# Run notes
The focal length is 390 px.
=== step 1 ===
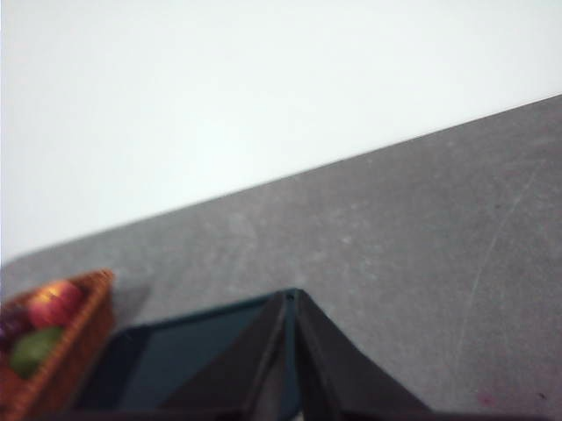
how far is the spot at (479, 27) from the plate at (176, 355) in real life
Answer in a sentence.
The real-world distance between the plate at (176, 355) and the spot at (479, 27) is approximately 658 mm.
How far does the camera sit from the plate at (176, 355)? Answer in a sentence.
The plate at (176, 355) is at a depth of 443 mm.
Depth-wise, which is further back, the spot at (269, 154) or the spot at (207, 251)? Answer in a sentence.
When the spot at (269, 154) and the spot at (207, 251) are compared by camera distance, the farther is the spot at (269, 154).
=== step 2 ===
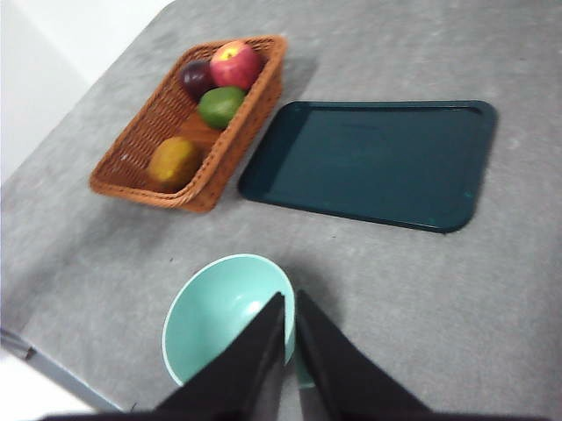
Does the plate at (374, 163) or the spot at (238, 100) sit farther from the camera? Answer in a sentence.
Checking the plate at (374, 163) against the spot at (238, 100), the farther from the camera turns out to be the spot at (238, 100).
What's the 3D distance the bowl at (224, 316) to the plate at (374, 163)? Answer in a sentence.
The real-world distance between the bowl at (224, 316) and the plate at (374, 163) is approximately 222 mm.
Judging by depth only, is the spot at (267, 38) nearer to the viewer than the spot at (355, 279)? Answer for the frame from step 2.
No.
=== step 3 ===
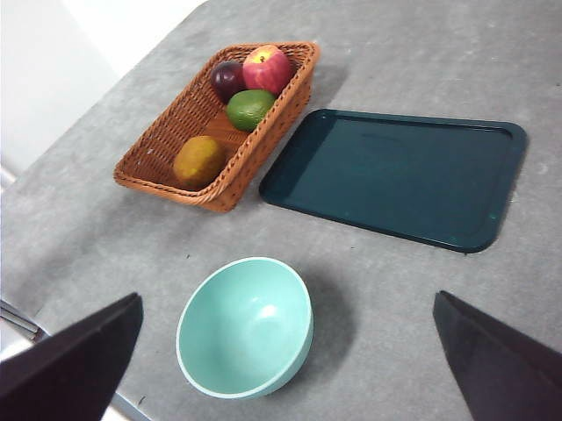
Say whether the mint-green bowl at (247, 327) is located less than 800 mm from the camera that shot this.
Yes.
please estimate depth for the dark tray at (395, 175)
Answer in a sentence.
Looking through the camera, the dark tray at (395, 175) is about 430 mm away.
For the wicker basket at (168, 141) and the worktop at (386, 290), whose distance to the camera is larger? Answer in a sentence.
Between the wicker basket at (168, 141) and the worktop at (386, 290), the more distant from the lens is the wicker basket.
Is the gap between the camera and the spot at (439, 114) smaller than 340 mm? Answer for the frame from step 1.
No.
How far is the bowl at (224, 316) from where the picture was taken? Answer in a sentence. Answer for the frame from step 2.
The range from the camera to the bowl at (224, 316) is 377 mm.
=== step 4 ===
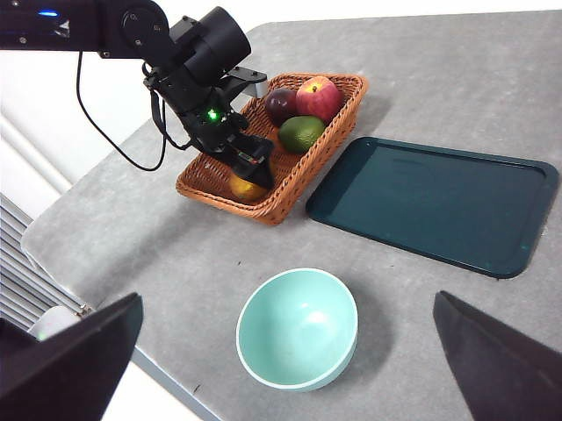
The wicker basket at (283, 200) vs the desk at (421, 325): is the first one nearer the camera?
No.
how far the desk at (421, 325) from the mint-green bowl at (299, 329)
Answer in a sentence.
As the crow flies, the desk at (421, 325) to the mint-green bowl at (299, 329) is 124 mm.
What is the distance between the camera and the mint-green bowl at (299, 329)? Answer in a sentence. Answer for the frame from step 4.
The z-distance from the camera to the mint-green bowl at (299, 329) is 420 mm.
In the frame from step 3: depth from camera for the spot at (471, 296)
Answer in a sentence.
The camera sees the spot at (471, 296) at a depth of 330 mm.
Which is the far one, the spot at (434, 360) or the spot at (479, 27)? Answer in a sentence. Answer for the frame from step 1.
Between the spot at (479, 27) and the spot at (434, 360), the one that lies farther from the camera is the spot at (479, 27).
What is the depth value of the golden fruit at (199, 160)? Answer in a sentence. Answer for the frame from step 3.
The camera sees the golden fruit at (199, 160) at a depth of 495 mm.
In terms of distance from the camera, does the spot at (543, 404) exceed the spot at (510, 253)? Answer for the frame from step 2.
No.
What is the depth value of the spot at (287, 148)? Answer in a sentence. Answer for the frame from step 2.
Measured from the camera, the spot at (287, 148) is 493 mm away.
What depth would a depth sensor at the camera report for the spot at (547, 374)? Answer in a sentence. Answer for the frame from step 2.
The estimated depth of the spot at (547, 374) from the camera is 270 mm.
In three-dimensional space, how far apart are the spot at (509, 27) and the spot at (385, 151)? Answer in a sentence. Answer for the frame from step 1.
The real-world distance between the spot at (509, 27) and the spot at (385, 151) is approximately 272 mm.
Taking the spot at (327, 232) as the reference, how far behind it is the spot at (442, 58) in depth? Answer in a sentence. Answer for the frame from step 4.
How much farther the spot at (442, 58) is than the spot at (327, 232) from the camera: 161 mm.
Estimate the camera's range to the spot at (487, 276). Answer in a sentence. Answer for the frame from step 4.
Seen from the camera, the spot at (487, 276) lies at a depth of 397 mm.
